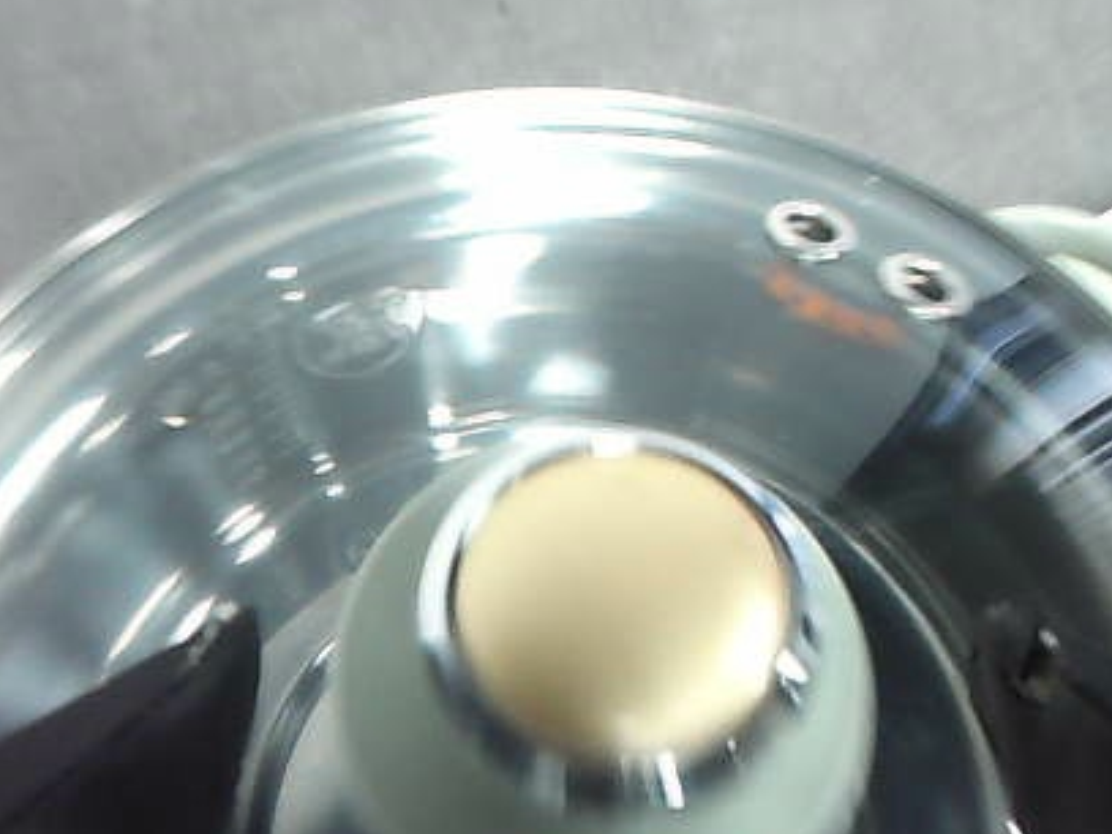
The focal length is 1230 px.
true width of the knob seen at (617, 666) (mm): 39
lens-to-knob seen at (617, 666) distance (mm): 141
